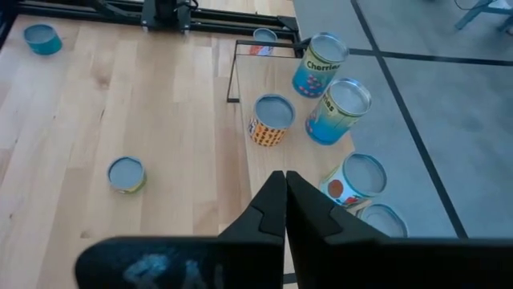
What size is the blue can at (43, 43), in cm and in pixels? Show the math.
True size ≈ 7.4 cm
Edges: (35, 25), (49, 54)
Apparent size = sqrt((49 - 35)^2 + (54 - 25)^2) = 32 px
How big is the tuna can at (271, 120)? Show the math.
True size ≈ 8.4 cm
Edges: (264, 145), (279, 96)
Apparent size = sqrt((279 - 264)^2 + (145 - 96)^2) = 51 px
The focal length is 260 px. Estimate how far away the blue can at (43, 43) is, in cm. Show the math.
Distance from the camera = focal length * true size / apparent size = 260 * 7.4 / 32 = 60.1 cm
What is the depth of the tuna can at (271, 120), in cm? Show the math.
Distance from the camera = focal length * true size / apparent size = 260 * 8.4 / 51 = 42.8 cm
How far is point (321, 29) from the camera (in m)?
2.247
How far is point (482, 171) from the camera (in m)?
1.838
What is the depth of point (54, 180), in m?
0.474
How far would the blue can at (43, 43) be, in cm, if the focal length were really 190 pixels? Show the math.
Distance from the camera = focal length * true size / apparent size = 190 * 7.4 / 32 = 43.9 cm
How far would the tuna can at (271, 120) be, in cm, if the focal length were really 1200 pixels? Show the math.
Distance from the camera = focal length * true size / apparent size = 1200 * 8.4 / 51 = 197.6 cm
